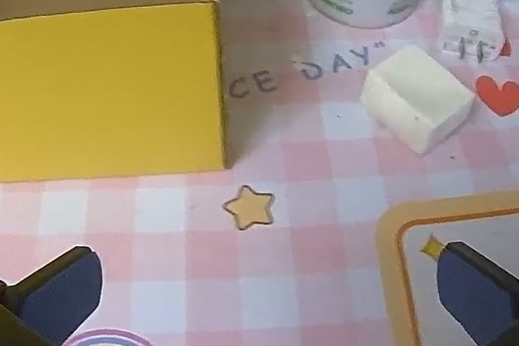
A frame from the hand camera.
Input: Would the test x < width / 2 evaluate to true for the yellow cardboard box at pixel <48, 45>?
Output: yes
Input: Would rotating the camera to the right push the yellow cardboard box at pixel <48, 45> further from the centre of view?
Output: yes
